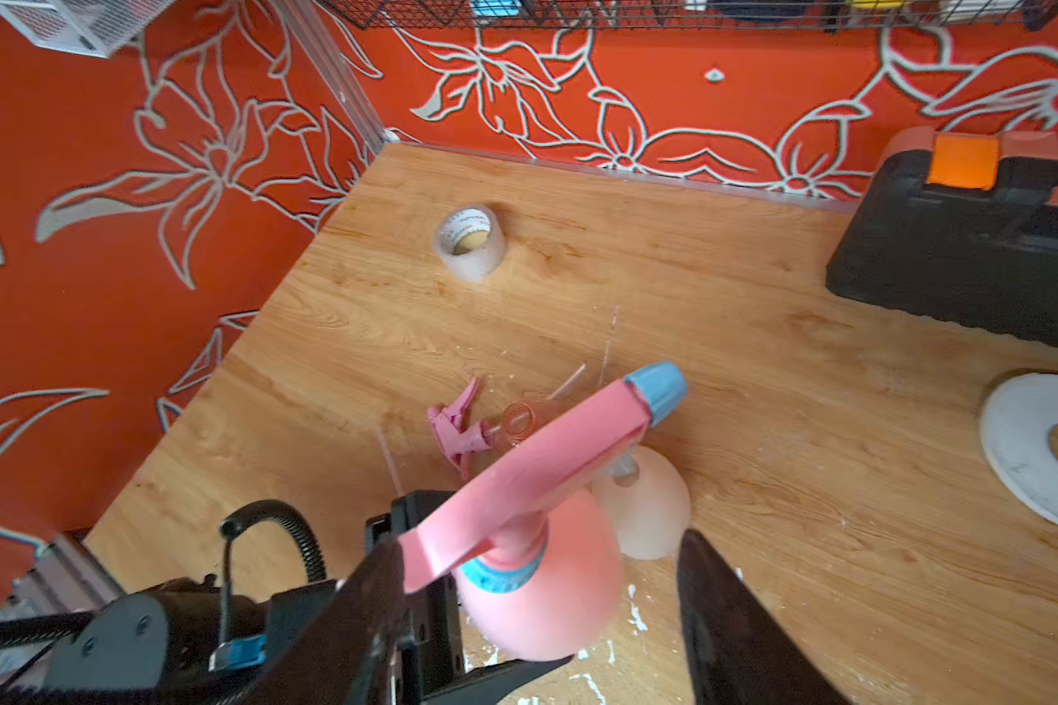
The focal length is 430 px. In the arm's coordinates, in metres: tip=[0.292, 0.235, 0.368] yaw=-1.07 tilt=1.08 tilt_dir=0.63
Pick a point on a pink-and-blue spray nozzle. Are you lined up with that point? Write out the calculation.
Pink-and-blue spray nozzle: at (559, 453)
Where the gripper would land, going straight down: (616, 597)
Gap right in the image ≈ 0.001 m
Gap up in the image ≈ 0.023 m
Image right, in the arm's axes = (cos(yaw), sin(yaw)) = (cos(-1.07), sin(-1.07)) = (0.480, -0.877)
Image up, in the arm's axes = (-sin(yaw), cos(yaw)) = (0.877, 0.480)
Move = gap right * image right + gap up * image up = 0.001 * (0.480, -0.877) + 0.023 * (0.877, 0.480) = (0.021, 0.010) m
New position = tip + move = (0.292, 0.235) + (0.021, 0.010) = (0.313, 0.245) m
Length of the move = sqrt(0.021^2 + 0.010^2) = 0.023 m
Lined up (within 0.02 m)? 0.023 >= 0.02, so no
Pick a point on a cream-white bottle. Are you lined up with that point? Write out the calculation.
Cream-white bottle: at (646, 507)
Where the gripper would land, going straight down: (616, 597)
Gap right in the image ≈ 0.017 m
Gap up in the image ≈ 0.054 m
Image right, in the arm's axes = (cos(yaw), sin(yaw)) = (cos(-1.07), sin(-1.07)) = (0.480, -0.877)
Image up, in the arm's axes = (-sin(yaw), cos(yaw)) = (0.877, 0.480)
Move = gap right * image right + gap up * image up = 0.017 * (0.480, -0.877) + 0.054 * (0.877, 0.480) = (0.056, 0.011) m
New position = tip + move = (0.292, 0.235) + (0.056, 0.011) = (0.348, 0.246) m
Length of the move = sqrt(0.056^2 + 0.011^2) = 0.057 m
Lined up (within 0.02 m)? 0.057 >= 0.02, so no
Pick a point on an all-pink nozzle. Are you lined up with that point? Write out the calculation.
All-pink nozzle: at (456, 431)
Where the gripper would land, going straight down: (616, 597)
Gap right in the image ≈ -0.186 m
Gap up in the image ≈ 0.159 m
Image right, in the arm's axes = (cos(yaw), sin(yaw)) = (cos(-1.07), sin(-1.07)) = (0.480, -0.877)
Image up, in the arm's axes = (-sin(yaw), cos(yaw)) = (0.877, 0.480)
Move = gap right * image right + gap up * image up = -0.186 * (0.480, -0.877) + 0.159 * (0.877, 0.480) = (0.050, 0.239) m
New position = tip + move = (0.292, 0.235) + (0.050, 0.239) = (0.342, 0.474) m
Length of the move = sqrt(0.050^2 + 0.239^2) = 0.244 m
Lined up (within 0.02 m)? 0.244 >= 0.02, so no
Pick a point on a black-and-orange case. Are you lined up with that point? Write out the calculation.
Black-and-orange case: at (1008, 254)
Where the gripper would land, going straight down: (616, 597)
Gap right in the image ≈ 0.303 m
Gap up in the image ≈ 0.205 m
Image right, in the arm's axes = (cos(yaw), sin(yaw)) = (cos(-1.07), sin(-1.07)) = (0.480, -0.877)
Image up, in the arm's axes = (-sin(yaw), cos(yaw)) = (0.877, 0.480)
Move = gap right * image right + gap up * image up = 0.303 * (0.480, -0.877) + 0.205 * (0.877, 0.480) = (0.325, -0.167) m
New position = tip + move = (0.292, 0.235) + (0.325, -0.167) = (0.617, 0.068) m
Length of the move = sqrt(0.325^2 + (-0.167)^2) = 0.365 m
Lined up (within 0.02 m)? 0.365 >= 0.02, so no
